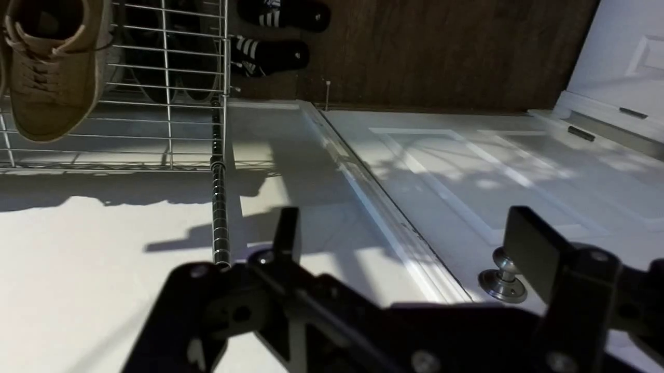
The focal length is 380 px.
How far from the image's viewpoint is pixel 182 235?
60.6 cm

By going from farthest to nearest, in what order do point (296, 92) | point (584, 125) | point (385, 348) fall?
point (584, 125) → point (296, 92) → point (385, 348)

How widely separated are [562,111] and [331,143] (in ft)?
4.484

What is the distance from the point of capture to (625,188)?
3.419 ft

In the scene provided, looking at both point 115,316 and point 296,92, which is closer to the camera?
point 115,316

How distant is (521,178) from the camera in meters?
1.014

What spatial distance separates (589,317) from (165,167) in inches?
32.50

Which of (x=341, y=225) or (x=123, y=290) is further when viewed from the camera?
(x=341, y=225)

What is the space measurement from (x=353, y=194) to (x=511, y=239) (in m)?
0.649

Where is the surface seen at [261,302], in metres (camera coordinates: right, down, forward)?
(-0.022, 0.035, 0.115)

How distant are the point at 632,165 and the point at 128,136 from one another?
59.00 inches

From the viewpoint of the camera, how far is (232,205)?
0.713m

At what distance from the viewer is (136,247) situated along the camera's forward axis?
566mm

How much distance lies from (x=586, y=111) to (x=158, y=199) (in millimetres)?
1839

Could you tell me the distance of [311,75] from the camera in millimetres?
1437

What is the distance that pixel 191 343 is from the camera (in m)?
0.083

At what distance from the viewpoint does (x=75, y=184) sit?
70.8cm

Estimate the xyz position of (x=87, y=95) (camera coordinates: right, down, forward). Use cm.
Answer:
(-33.9, -12.8, 52.5)

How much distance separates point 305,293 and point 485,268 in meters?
0.598

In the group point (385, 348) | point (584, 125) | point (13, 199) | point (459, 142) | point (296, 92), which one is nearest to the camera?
point (385, 348)

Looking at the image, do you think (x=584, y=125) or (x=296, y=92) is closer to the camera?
(x=296, y=92)

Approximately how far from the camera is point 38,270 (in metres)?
0.503

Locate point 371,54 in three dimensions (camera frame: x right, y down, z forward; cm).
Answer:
(14.4, -51.6, 146.1)
